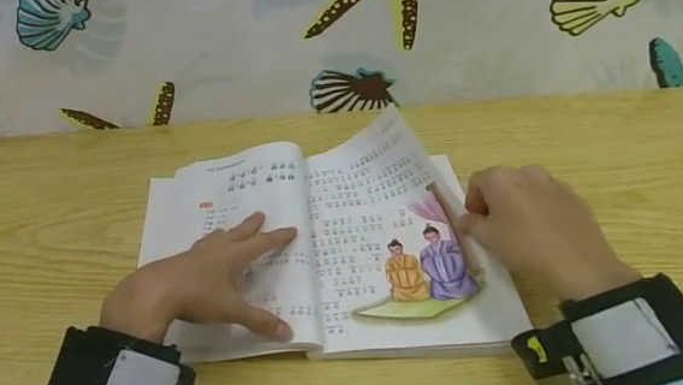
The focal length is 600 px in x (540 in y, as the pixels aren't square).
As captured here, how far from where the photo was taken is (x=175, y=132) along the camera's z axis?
664 mm

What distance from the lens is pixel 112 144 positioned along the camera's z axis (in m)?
0.648

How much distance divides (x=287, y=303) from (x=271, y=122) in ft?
0.887

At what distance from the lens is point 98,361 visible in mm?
337

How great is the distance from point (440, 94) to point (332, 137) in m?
0.126

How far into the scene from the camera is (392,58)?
63.7cm

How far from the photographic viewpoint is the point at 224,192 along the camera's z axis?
0.568 m

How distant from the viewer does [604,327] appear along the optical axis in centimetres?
37.6

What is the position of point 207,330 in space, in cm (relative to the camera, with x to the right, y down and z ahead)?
(-10.1, 11.4, 46.2)

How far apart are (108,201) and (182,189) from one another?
7.8cm

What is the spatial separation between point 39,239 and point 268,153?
0.237 m

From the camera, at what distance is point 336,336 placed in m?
0.469

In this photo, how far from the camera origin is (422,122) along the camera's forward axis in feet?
2.189

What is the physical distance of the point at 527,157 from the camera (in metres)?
0.641

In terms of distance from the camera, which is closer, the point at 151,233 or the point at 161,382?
the point at 161,382

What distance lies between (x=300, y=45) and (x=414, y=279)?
0.277 metres

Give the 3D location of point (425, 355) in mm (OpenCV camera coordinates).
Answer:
(54, 124, 471)

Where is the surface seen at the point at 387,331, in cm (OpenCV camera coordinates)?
(2.9, 10.9, 47.5)

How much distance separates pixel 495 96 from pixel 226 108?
0.289m
